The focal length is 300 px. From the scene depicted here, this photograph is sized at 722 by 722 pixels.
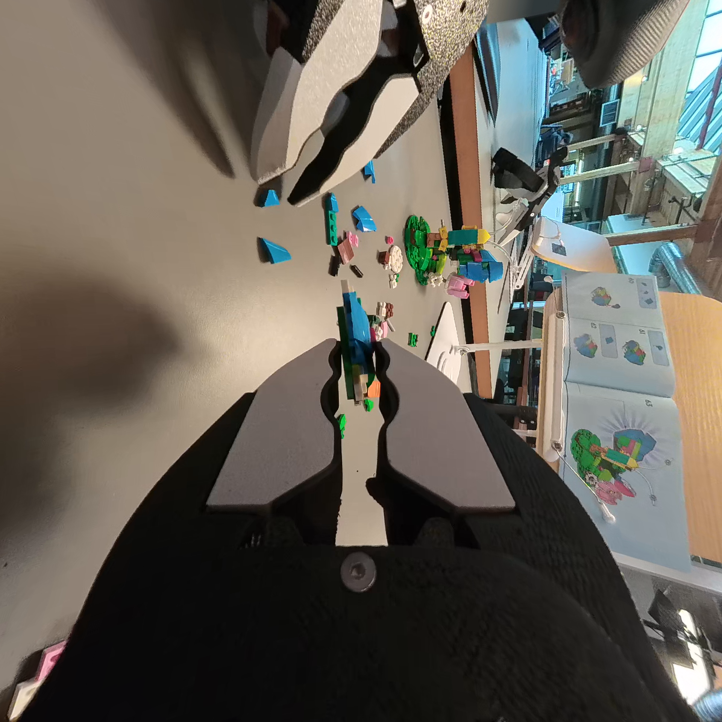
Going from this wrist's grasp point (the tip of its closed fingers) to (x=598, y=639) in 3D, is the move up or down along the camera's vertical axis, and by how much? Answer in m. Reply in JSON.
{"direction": "down", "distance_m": 0.047}

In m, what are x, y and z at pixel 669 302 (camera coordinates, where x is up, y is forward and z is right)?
(0.084, 0.434, 0.442)

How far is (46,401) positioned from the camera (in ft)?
0.340

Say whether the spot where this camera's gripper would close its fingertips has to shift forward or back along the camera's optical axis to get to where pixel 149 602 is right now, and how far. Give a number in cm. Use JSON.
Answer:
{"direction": "back", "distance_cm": 9.5}

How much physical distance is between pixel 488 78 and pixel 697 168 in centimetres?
736.7

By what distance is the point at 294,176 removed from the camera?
0.648 feet

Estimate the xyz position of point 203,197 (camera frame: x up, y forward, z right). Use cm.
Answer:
(7.9, 14.7, -7.7)

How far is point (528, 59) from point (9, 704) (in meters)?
1.680

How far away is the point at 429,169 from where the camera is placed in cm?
41.5

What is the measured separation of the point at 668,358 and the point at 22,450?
59.1cm

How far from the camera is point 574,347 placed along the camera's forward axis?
41.9 cm

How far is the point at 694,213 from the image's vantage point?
4.814 metres

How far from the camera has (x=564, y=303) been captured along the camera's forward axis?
45.4cm

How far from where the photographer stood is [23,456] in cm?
9.9

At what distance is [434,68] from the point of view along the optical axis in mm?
162

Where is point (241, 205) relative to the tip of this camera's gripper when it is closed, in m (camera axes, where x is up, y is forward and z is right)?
(0.077, 0.021, -0.065)

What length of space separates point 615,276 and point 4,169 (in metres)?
0.628

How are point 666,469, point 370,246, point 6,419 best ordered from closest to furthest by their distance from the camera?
point 6,419 < point 370,246 < point 666,469

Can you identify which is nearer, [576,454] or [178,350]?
[178,350]

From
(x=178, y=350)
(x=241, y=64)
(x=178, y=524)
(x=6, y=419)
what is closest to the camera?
(x=178, y=524)

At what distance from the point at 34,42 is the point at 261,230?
0.317 feet

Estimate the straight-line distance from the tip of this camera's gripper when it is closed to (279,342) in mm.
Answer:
73

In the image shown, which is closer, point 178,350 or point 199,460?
point 199,460

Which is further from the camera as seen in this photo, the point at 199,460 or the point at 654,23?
the point at 654,23

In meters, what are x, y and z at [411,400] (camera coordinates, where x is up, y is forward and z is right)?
(-0.012, 0.092, 0.015)

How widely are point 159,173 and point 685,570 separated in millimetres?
551

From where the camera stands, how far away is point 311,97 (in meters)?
0.134
